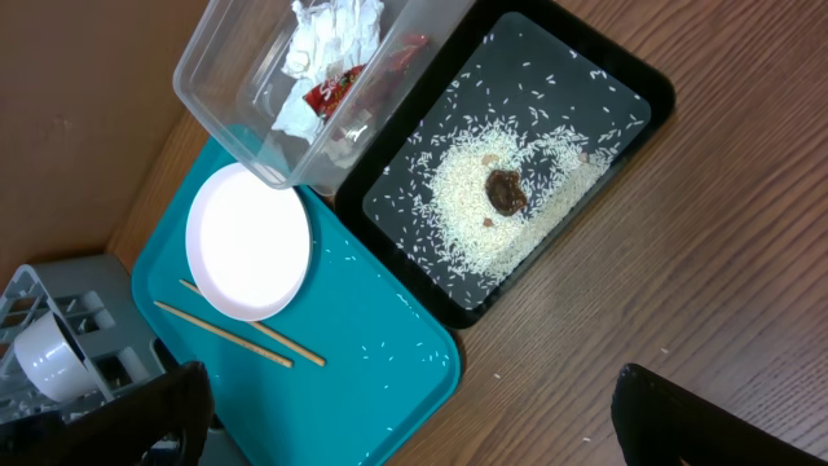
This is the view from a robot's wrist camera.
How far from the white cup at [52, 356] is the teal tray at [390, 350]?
They're about 39.5 centimeters apart.
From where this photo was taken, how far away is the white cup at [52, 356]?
Around 48.2 centimeters.
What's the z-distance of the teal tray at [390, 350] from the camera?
Roughly 44.9 centimeters.
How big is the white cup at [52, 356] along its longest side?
I make the white cup at [52, 356] about 9.8 centimeters.
